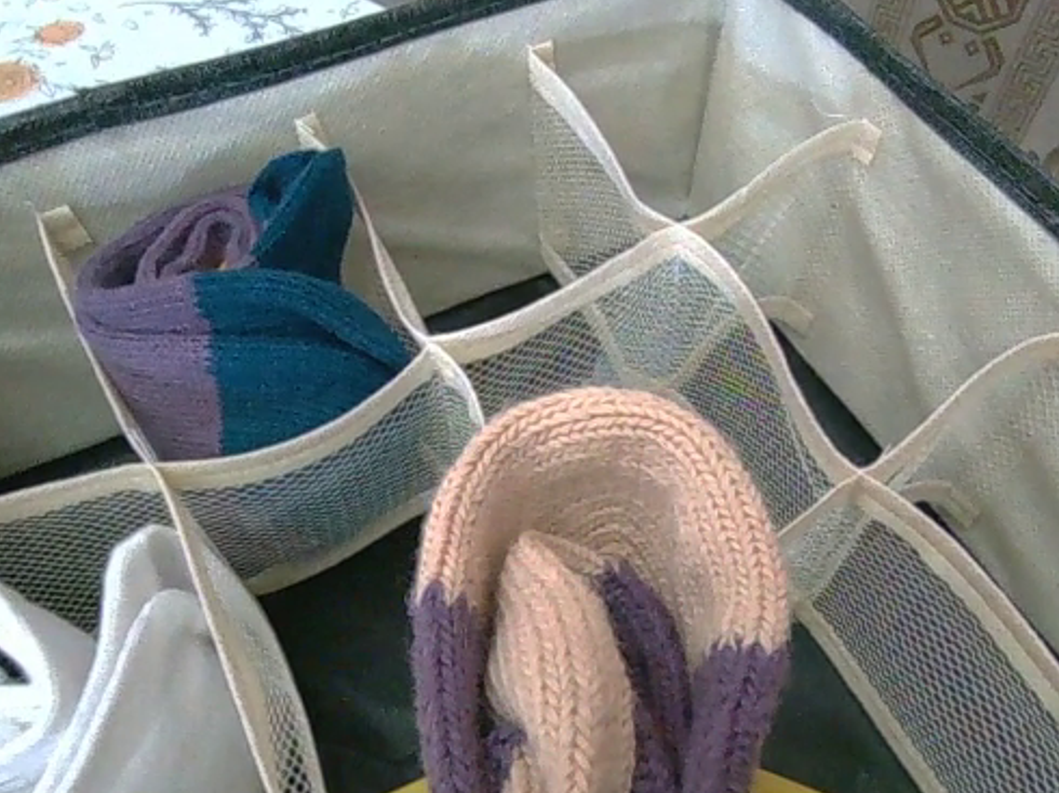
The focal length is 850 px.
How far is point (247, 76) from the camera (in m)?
0.201
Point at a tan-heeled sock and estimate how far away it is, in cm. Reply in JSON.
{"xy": [601, 541], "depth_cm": 9.0}
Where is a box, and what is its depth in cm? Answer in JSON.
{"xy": [1012, 260], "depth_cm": 17.9}
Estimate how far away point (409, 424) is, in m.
0.192
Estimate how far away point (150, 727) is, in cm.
14.1
